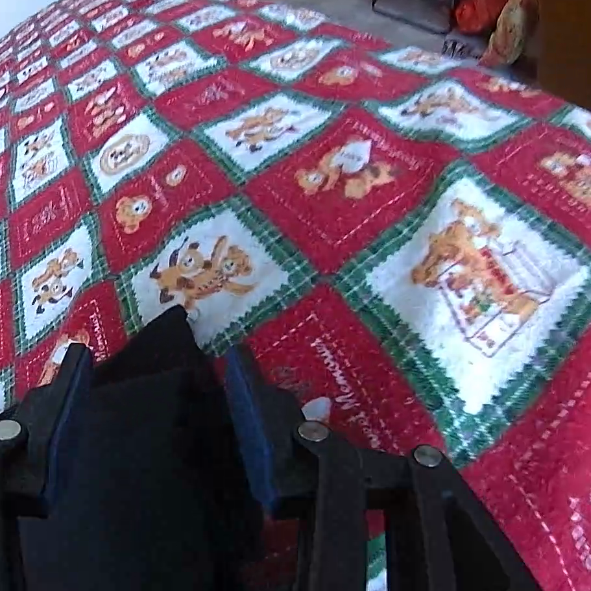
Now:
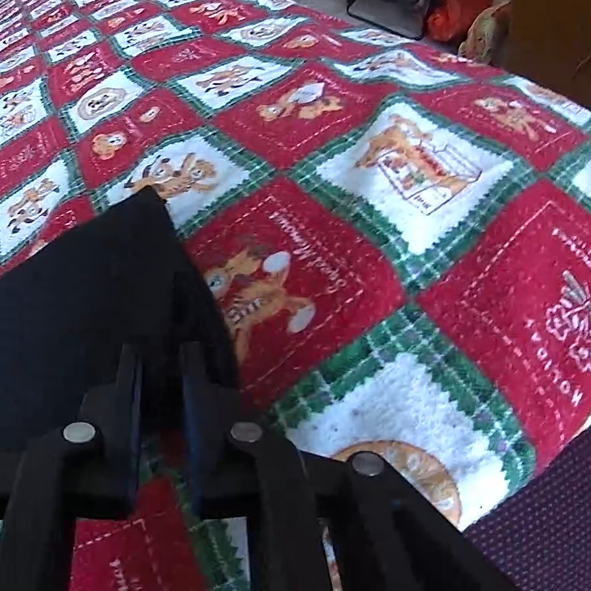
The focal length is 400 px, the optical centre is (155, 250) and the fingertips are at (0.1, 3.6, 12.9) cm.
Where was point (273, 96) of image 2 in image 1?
[312, 156]
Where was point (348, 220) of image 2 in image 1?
[400, 368]
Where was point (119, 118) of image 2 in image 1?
[144, 176]
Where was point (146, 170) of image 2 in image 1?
[174, 256]
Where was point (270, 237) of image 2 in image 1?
[310, 373]
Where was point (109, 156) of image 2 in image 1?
[133, 228]
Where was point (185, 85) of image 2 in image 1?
[213, 137]
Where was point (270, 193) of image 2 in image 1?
[312, 309]
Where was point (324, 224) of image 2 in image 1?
[372, 364]
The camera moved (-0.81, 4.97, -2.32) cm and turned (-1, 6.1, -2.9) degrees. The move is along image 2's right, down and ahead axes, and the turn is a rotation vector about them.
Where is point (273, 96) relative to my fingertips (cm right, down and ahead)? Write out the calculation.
Same point in image 1: (312, 156)
Lens distortion: too large to triangulate
Depth ≈ 24.7 cm
Right of the camera ≈ 7.9 cm
Down from the camera ≈ -10.4 cm
Offset = (right, down, depth) − fingertips = (7.9, -10.4, 24.7) − (0.1, 3.6, 12.9) = (7.8, -14.0, 11.8) cm
Between the fingers? no
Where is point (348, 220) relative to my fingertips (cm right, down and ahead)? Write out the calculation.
Same point in image 1: (400, 368)
Lens distortion: too large to triangulate
Depth ≈ 13.8 cm
Right of the camera ≈ 7.3 cm
Down from the camera ≈ -1.1 cm
Offset = (right, down, depth) − fingertips = (7.3, -1.1, 13.8) − (0.1, 3.6, 12.9) = (7.2, -4.7, 0.9) cm
Between the fingers? no
